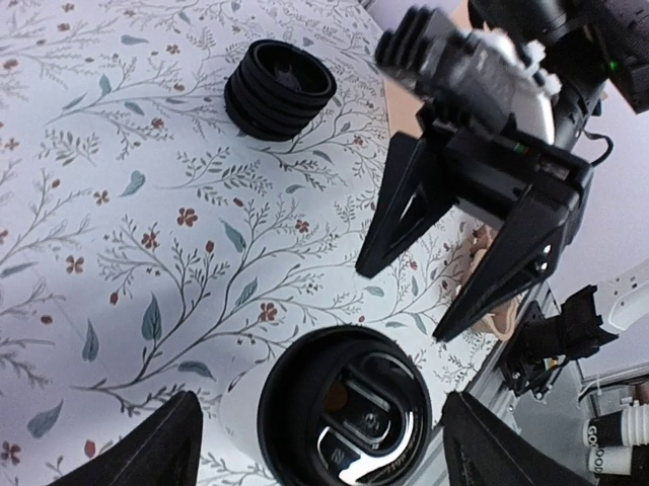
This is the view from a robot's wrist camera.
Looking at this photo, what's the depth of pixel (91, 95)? 23.7 centimeters
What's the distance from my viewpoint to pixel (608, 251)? 50.7 centimeters
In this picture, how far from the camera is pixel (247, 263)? 26.7 centimeters
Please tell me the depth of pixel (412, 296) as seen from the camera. 35.7 centimeters
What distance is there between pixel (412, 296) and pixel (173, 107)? 30.4 centimeters
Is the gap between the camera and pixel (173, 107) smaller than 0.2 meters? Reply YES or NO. NO
